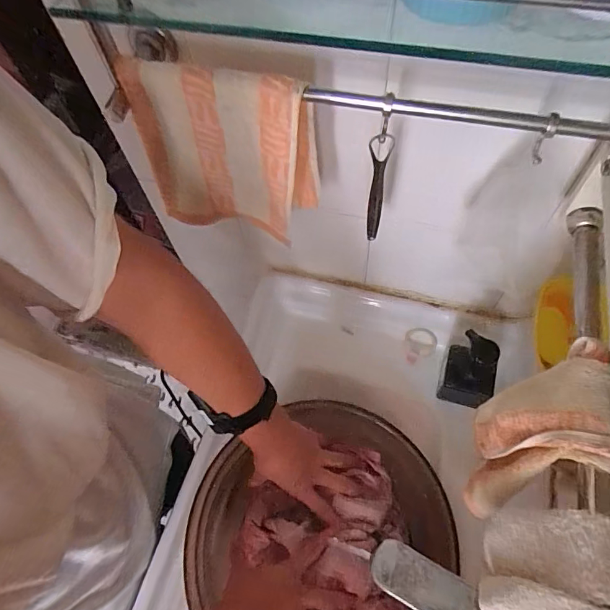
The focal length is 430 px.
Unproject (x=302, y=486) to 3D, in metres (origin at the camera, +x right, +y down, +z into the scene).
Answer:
(-0.004, 0.234, 0.550)

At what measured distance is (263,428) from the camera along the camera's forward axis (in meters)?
0.52

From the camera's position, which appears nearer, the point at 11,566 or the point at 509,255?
the point at 11,566

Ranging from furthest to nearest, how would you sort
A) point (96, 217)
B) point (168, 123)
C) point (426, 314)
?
point (426, 314)
point (168, 123)
point (96, 217)

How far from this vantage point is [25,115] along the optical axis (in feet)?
0.80

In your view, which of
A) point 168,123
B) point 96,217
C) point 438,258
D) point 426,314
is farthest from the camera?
point 426,314

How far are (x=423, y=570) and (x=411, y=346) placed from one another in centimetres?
36.8

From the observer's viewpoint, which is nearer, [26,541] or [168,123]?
[26,541]

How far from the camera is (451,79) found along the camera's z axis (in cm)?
37.7

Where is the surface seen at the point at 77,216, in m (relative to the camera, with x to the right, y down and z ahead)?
(-0.148, -0.058, 0.279)

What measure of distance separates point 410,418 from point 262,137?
481 mm

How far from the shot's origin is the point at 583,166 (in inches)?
15.92

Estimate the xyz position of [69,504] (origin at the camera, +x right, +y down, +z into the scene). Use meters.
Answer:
(-0.194, 0.164, 0.352)

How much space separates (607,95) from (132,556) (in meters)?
0.65

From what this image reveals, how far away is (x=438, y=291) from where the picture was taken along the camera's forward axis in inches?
25.55

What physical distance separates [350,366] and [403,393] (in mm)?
94

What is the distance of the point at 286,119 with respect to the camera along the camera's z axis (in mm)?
367

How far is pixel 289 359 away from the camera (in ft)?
2.40

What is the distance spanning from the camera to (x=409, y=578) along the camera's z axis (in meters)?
0.35

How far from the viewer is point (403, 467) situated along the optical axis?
59.4 centimetres

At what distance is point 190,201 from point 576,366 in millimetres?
416

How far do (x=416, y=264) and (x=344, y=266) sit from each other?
4.35 inches

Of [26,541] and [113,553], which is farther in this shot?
[113,553]
